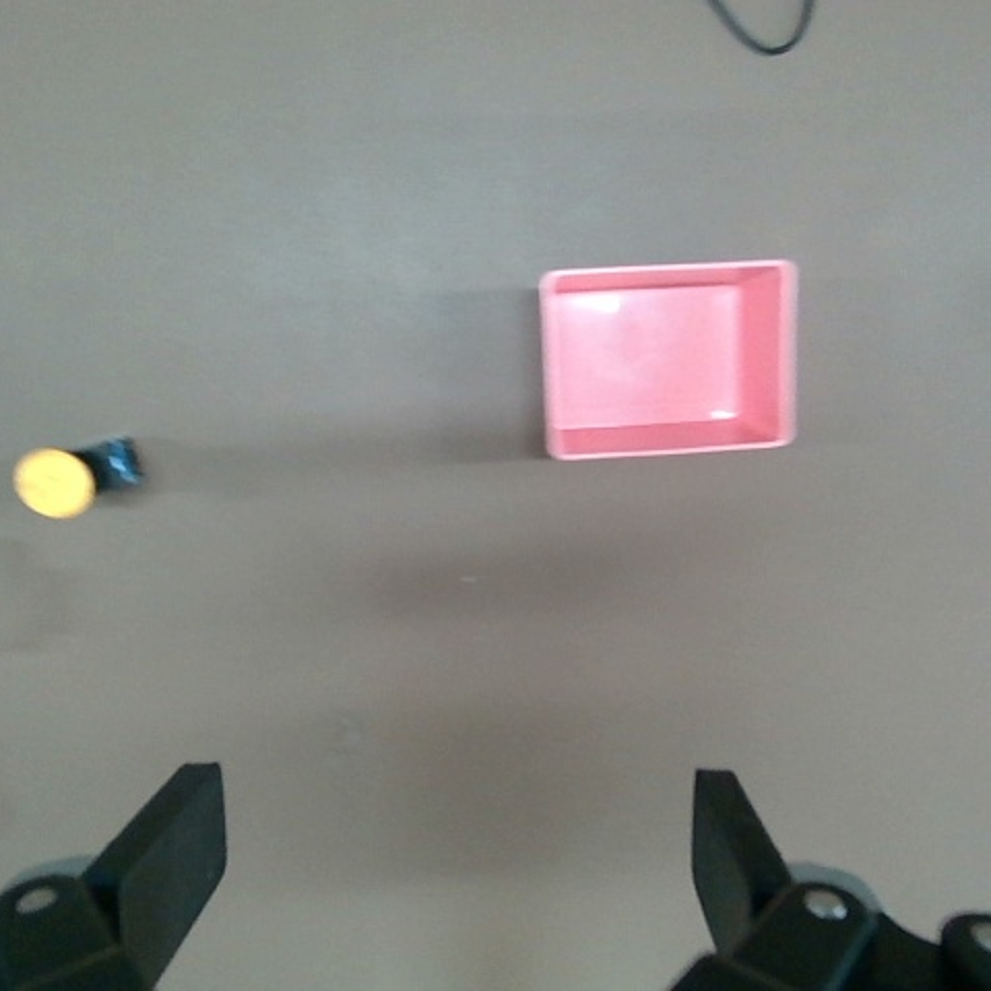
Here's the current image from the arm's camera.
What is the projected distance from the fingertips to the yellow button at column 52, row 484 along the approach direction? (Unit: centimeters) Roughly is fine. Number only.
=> 29
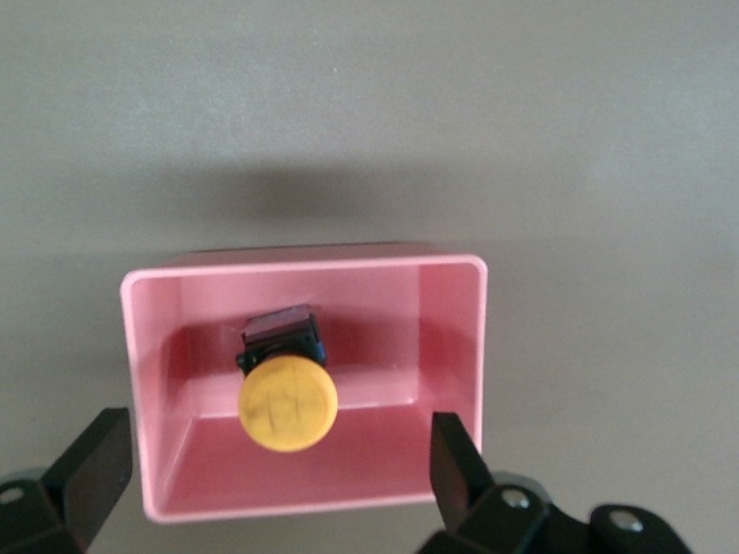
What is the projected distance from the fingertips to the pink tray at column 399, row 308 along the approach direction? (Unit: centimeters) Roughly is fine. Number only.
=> 12
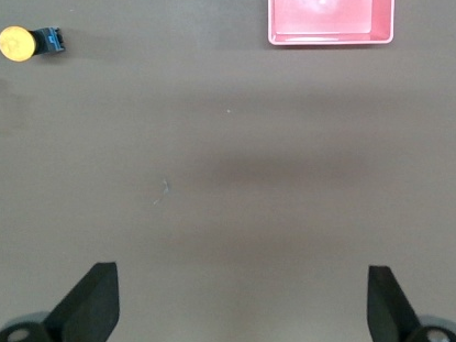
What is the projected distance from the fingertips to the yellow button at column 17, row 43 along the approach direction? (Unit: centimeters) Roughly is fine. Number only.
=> 33
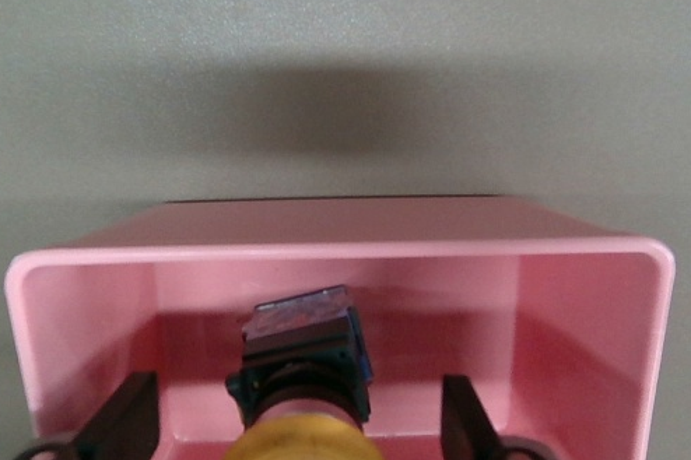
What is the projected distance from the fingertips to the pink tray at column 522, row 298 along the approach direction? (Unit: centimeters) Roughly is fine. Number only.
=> 3
